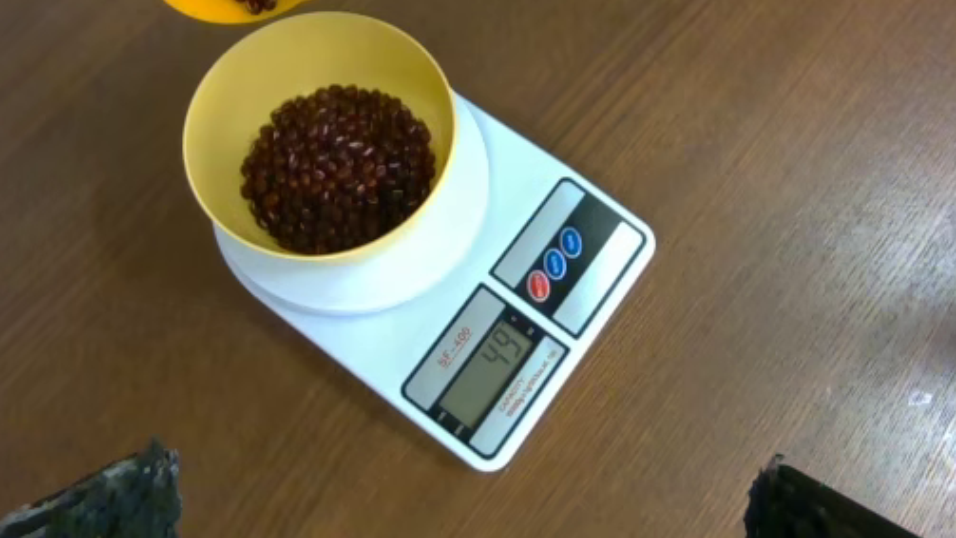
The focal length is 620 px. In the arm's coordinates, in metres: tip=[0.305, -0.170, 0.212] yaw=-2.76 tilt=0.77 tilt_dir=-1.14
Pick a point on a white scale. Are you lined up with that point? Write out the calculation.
White scale: pixel (460, 320)
Going straight down, the gripper lands at: (491, 478)
Gap right in the image ≈ -0.015 m
Gap up in the image ≈ 0.075 m
Image right, in the arm's axes = (cos(yaw), sin(yaw)) = (cos(-2.76), sin(-2.76)) = (-0.928, -0.372)
Image up, in the arm's axes = (-sin(yaw), cos(yaw)) = (0.372, -0.928)
Move = gap right · image right + gap up · image up = -0.015 · (-0.928, -0.372) + 0.075 · (0.372, -0.928) = (0.042, -0.064) m
New position = tip + move = (0.305, -0.170) + (0.042, -0.064) = (0.347, -0.234) m
Length of the move = √(0.042² + (-0.064)²) = 0.077 m
Lined up (within 0.02 m)? 0.077 ≥ 0.02, so no
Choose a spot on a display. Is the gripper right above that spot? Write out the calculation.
Display: pixel (502, 350)
Going straight down, the gripper lands at: (491, 478)
Gap right in the image ≈ 0.006 m
Gap up in the image ≈ 0.061 m
Image right, in the arm's axes = (cos(yaw), sin(yaw)) = (cos(-2.76), sin(-2.76)) = (-0.928, -0.372)
Image up, in the arm's axes = (-sin(yaw), cos(yaw)) = (0.372, -0.928)
Move = gap right · image right + gap up · image up = 0.006 · (-0.928, -0.372) + 0.061 · (0.372, -0.928) = (0.017, -0.059) m
New position = tip + move = (0.305, -0.170) + (0.017, -0.059) = (0.322, -0.229) m
Length of the move = √(0.017² + (-0.059)²) = 0.061 m
Lined up (within 0.02 m)? 0.061 ≥ 0.02, so no
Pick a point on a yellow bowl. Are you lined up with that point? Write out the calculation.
Yellow bowl: pixel (322, 48)
Going straight down, the gripper lands at: (491, 478)
Gap right in the image ≈ -0.081 m
Gap up in the image ≈ 0.197 m
Image right, in the arm's axes = (cos(yaw), sin(yaw)) = (cos(-2.76), sin(-2.76)) = (-0.928, -0.372)
Image up, in the arm's axes = (-sin(yaw), cos(yaw)) = (0.372, -0.928)
Move = gap right · image right + gap up · image up = -0.081 · (-0.928, -0.372) + 0.197 · (0.372, -0.928) = (0.148, -0.153) m
New position = tip + move = (0.305, -0.170) + (0.148, -0.153) = (0.453, -0.323) m
Length of the move = √(0.148² + (-0.153)²) = 0.213 m
Lined up (within 0.02 m)? 0.213 ≥ 0.02, so no
